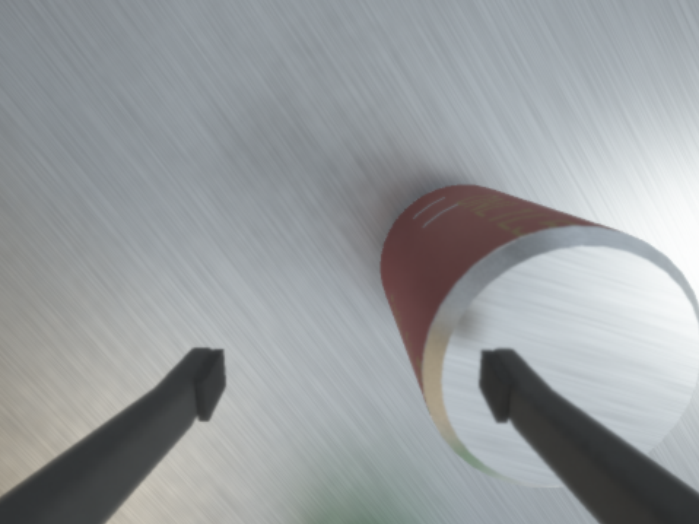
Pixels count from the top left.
For this image, determine the depth of the can seen at (545, 308).
Options: 29.0 centimetres | 11.9 centimetres | 18.6 centimetres | 45.3 centimetres
Answer:
11.9 centimetres
Say the depth of the surface at (698, 407).
Options: 25.6 centimetres | 18.0 centimetres
Answer:
25.6 centimetres
Could you check if the surface at (537, 191) is closer to the camera than 10 centimetres?
Options: Yes | No
Answer:
No
Which is farther from the spot the photo was taken from, the surface at (387, 117) or the surface at (476, 330)?
Options: the surface at (387, 117) | the surface at (476, 330)
Answer:
the surface at (387, 117)
Compute the depth of the surface at (83, 372) in camera coordinates.
Options: 23.5 centimetres | 5.3 centimetres | 11.1 centimetres
Answer:
23.5 centimetres
What's the depth of the surface at (251, 91) in this frame?
Options: 20.6 centimetres | 9.5 centimetres
Answer:
20.6 centimetres
